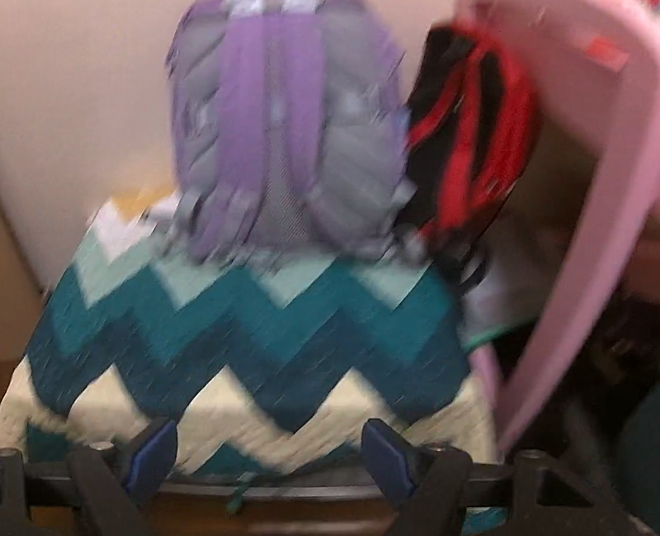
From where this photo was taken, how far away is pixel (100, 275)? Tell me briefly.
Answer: Seen from the camera, pixel (100, 275) lies at a depth of 59.9 centimetres.
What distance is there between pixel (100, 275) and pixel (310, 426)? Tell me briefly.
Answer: Pixel (100, 275) and pixel (310, 426) are 39.1 centimetres apart.
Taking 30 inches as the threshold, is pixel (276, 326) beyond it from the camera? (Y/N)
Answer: N
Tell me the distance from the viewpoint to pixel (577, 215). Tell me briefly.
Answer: Pixel (577, 215) appears at a camera distance of 83.2 centimetres.
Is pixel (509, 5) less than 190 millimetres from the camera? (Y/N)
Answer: N
